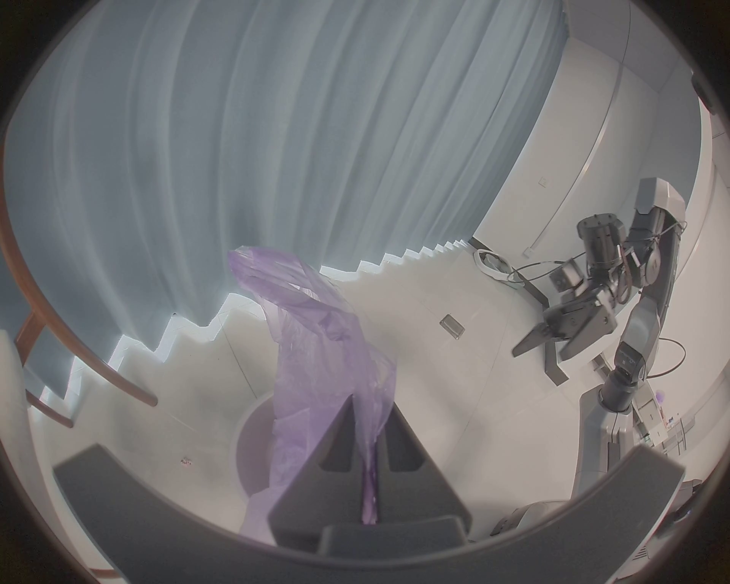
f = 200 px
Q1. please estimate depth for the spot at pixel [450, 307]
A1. 39.8 in

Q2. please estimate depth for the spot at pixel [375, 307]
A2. 32.6 in

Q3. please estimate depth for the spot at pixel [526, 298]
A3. 62.0 in

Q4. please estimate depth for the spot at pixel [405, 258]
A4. 48.7 in

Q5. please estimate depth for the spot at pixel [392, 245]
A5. 41.7 in

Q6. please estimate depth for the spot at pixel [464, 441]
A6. 19.5 in

